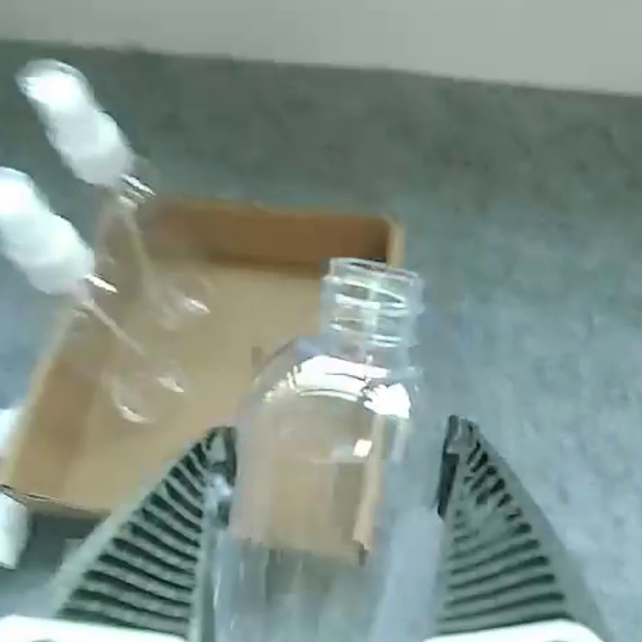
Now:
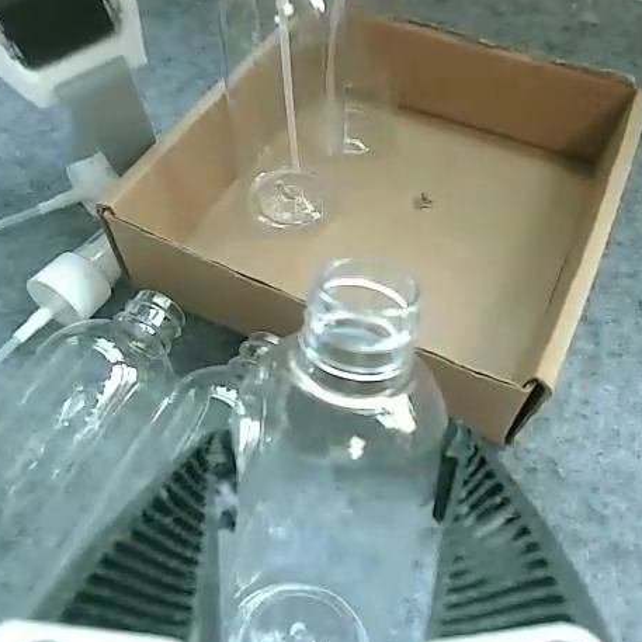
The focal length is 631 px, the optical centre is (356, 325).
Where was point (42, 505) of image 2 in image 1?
out of view
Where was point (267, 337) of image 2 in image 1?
hidden
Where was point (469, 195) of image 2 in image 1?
[293, 335]
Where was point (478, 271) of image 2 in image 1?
hidden
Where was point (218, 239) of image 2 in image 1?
[95, 444]
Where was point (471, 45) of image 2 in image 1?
[257, 215]
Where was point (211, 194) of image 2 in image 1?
[78, 406]
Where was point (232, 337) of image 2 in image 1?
hidden
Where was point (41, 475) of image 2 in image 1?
out of view
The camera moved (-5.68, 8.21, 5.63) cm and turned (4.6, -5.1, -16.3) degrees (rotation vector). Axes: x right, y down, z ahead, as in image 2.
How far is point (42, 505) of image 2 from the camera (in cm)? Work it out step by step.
In image 1: out of view, so can't triangulate
Depth by eye ≈ 19.1 cm
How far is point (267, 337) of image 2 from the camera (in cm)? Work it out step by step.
In image 1: hidden, so can't triangulate
Depth by eye ≈ 21.2 cm
